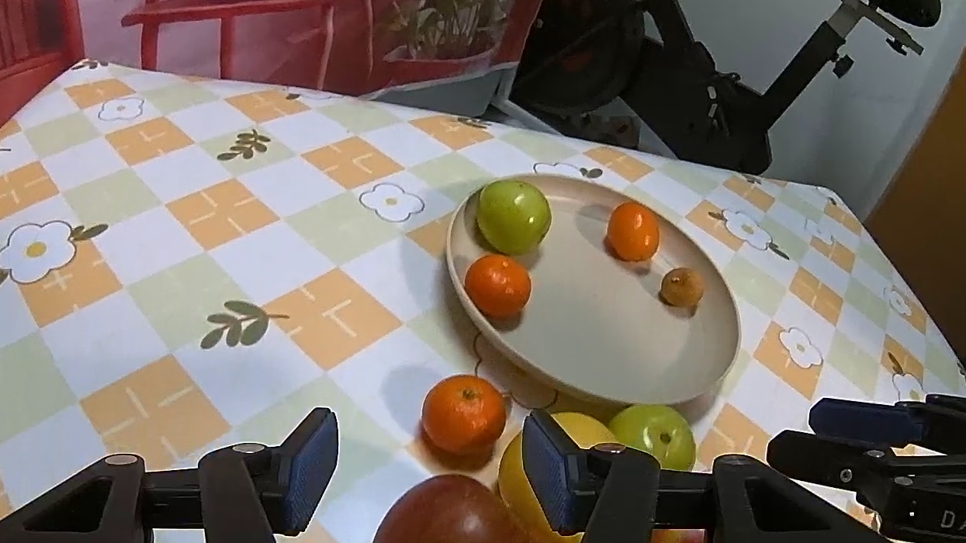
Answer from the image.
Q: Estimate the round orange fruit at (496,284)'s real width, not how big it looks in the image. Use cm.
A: 3.6 cm
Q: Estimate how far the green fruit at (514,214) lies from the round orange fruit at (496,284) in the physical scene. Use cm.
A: 5.6 cm
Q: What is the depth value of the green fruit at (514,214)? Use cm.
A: 34.8 cm
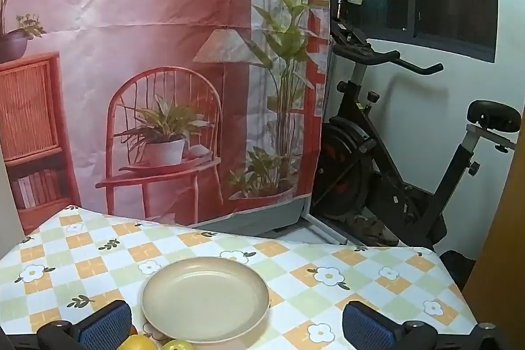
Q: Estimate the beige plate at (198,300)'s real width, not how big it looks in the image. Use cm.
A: 19.6 cm
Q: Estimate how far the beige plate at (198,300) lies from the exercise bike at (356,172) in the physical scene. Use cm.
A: 112.8 cm
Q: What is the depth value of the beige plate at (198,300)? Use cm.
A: 51.6 cm
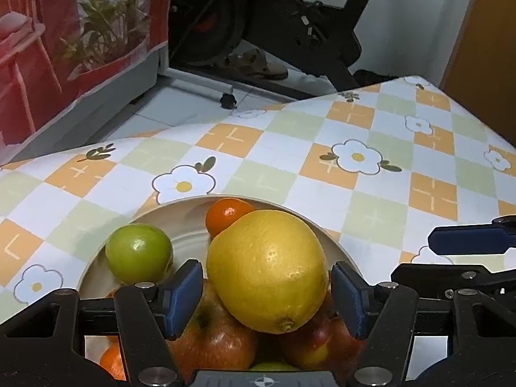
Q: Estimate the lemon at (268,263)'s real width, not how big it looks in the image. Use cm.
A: 4.6 cm
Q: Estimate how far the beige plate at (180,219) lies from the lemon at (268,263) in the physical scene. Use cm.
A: 15.7 cm
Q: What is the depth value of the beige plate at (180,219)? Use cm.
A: 27.7 cm
